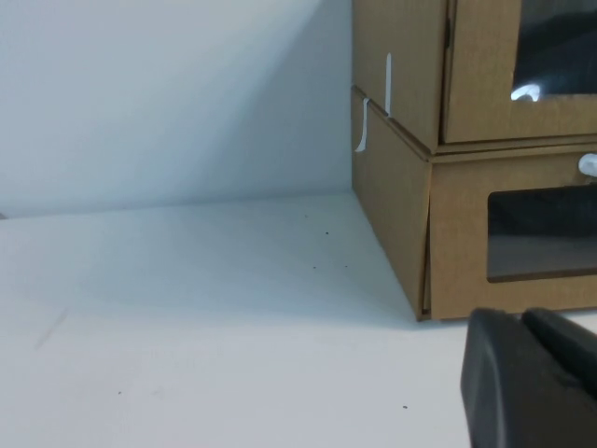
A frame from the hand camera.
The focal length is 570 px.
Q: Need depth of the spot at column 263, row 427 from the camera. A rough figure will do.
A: 0.33 metres
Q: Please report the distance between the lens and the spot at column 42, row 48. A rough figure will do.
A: 0.61 metres
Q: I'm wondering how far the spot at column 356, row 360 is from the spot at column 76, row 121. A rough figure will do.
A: 0.44 metres
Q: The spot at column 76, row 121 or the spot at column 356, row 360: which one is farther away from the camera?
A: the spot at column 76, row 121
